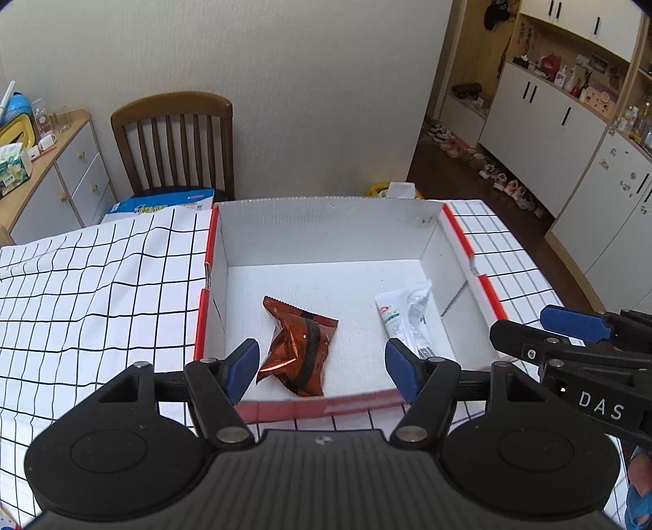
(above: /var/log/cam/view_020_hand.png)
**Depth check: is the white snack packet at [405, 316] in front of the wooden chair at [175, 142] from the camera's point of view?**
yes

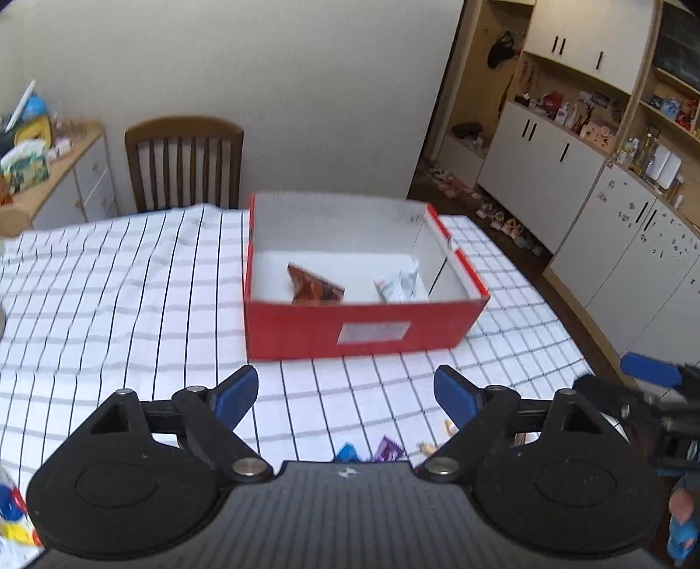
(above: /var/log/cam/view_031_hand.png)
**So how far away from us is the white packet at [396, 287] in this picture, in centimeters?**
43.7

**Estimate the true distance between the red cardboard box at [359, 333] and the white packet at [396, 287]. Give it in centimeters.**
11.3

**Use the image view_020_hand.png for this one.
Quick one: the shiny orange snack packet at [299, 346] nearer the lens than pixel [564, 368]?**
no

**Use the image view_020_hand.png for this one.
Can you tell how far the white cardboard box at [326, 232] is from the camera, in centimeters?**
36.4

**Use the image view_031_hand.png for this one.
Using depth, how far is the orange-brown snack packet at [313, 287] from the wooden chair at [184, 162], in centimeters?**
93.1

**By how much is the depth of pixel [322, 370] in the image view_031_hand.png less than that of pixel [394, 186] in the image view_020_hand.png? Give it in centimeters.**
87.1

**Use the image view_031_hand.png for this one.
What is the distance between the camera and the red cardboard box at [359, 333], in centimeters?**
35.2

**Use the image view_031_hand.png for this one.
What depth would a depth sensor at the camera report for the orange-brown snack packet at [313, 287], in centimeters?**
39.5

